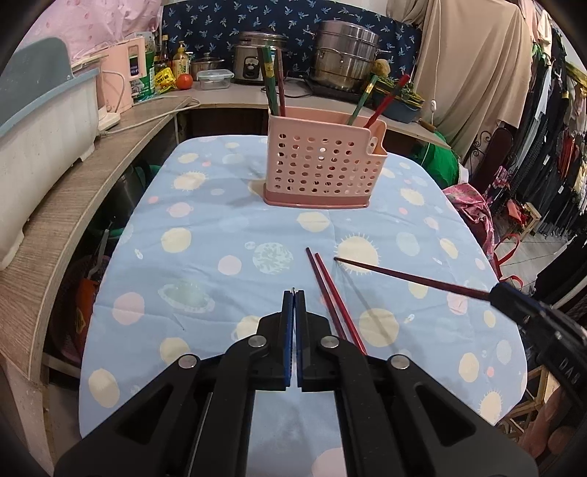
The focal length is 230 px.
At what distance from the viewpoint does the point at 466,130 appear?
1.019m

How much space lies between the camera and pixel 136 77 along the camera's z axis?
1.432ft

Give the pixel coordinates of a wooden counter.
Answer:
(73,205)

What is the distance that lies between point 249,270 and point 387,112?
0.886m

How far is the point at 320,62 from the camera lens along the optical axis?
2.392 feet

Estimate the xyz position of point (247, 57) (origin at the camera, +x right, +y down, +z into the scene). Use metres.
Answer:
(-0.197, -0.757, 0.705)

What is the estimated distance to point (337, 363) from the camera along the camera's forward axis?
0.219 feet

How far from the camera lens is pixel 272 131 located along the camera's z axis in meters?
0.272

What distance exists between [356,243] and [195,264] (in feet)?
0.743

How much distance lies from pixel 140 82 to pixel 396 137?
3.503ft

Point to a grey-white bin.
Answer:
(40,128)

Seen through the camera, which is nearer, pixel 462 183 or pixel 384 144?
pixel 384 144

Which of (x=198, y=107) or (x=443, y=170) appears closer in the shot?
(x=198, y=107)

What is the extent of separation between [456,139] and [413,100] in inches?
29.37

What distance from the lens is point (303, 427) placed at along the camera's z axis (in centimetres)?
16.1

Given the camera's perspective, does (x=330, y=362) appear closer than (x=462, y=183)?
Yes

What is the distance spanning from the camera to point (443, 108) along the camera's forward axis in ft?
3.327

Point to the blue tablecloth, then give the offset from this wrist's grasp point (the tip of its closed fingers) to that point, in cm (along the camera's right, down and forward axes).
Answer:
(206, 257), offset (-11.4, -1.0, 14.6)

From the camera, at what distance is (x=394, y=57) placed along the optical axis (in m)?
0.857

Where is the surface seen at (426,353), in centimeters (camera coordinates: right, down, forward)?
(16.7, 14.5, 22.1)

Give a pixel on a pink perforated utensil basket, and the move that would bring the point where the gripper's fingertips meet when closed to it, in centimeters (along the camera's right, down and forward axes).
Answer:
(325, 165), offset (4.5, -13.9, 18.1)
